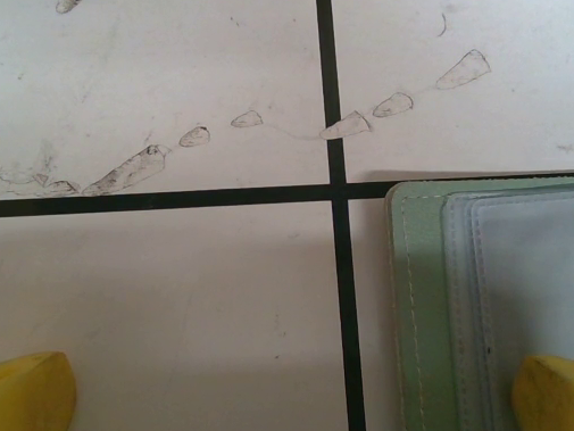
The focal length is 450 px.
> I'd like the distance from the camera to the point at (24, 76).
The depth is 10.5 cm.
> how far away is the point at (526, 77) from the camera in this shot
It's 11.4 cm away.
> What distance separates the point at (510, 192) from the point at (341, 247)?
4.1 cm or so.
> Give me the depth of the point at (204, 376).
Roughly 9.9 cm.
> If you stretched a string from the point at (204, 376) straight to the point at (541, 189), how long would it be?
My estimate is 8.8 cm.
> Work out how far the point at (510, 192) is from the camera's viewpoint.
Approximately 10.4 cm.
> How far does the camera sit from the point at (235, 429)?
Looks like 9.8 cm.
